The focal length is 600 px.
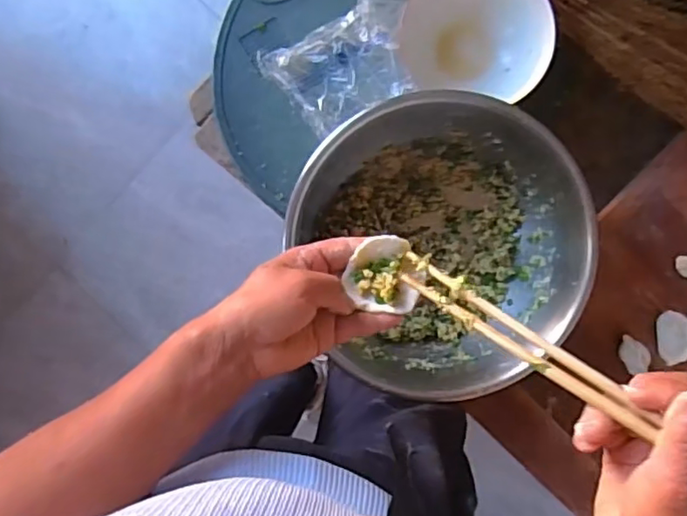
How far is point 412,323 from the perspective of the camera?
622mm

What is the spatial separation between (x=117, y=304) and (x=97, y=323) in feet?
0.17

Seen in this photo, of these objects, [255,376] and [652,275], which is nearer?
[255,376]

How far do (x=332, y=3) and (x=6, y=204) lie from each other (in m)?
0.88

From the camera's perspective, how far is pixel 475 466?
118.5cm

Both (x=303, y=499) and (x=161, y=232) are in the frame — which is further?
(x=161, y=232)

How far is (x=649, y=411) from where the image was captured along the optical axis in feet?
1.07

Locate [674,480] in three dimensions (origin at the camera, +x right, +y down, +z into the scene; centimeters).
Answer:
(16.8, 11.3, 30.6)

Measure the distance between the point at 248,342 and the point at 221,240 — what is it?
0.95m

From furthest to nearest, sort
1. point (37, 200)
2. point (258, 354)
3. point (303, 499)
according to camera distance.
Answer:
1. point (37, 200)
2. point (258, 354)
3. point (303, 499)

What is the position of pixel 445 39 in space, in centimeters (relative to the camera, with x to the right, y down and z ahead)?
(9.9, -21.2, 58.6)

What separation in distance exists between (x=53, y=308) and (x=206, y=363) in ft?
3.12

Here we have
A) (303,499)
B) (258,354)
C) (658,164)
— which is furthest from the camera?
(658,164)

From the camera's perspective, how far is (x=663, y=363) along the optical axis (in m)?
0.61

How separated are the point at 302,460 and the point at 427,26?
0.41m

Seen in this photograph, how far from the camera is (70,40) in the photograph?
1.22 m

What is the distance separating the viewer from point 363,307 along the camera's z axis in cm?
43.4

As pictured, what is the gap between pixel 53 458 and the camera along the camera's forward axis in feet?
1.10

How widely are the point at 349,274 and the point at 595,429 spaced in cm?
18.7

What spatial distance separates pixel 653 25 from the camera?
55.0 cm

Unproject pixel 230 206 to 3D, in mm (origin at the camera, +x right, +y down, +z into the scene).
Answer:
(-245, -113, 1314)

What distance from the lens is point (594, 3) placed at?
559 millimetres

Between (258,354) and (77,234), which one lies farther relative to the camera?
(77,234)
